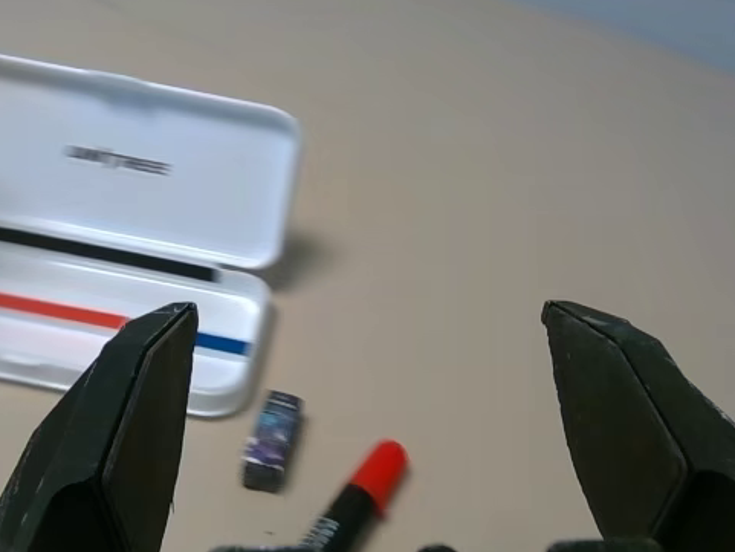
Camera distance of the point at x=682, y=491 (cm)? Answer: 7.9 cm
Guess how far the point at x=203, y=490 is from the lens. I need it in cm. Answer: 23.2 cm
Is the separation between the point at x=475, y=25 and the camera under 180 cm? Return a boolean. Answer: True
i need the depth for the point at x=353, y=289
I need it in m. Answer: 0.345 m
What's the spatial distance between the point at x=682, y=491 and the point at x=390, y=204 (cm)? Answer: 35.6 cm
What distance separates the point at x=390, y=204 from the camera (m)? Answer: 0.426 m
